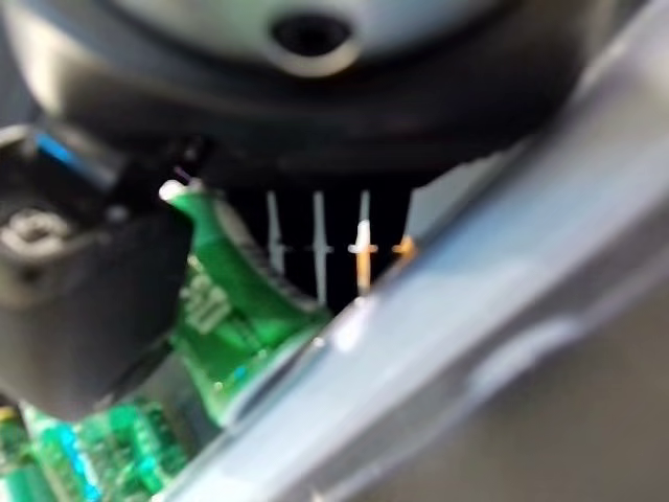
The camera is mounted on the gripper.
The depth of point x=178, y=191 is nine centimetres.
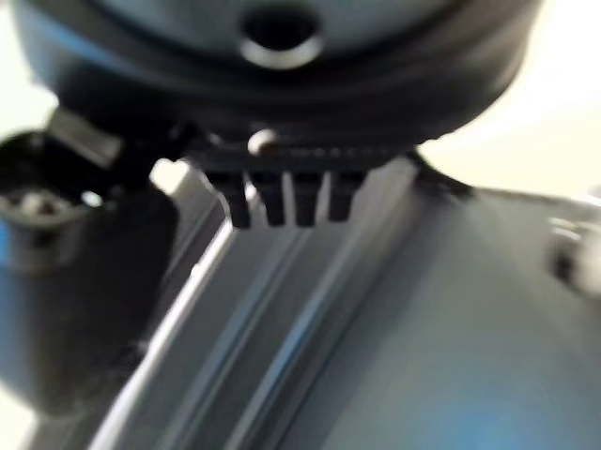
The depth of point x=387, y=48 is four centimetres.
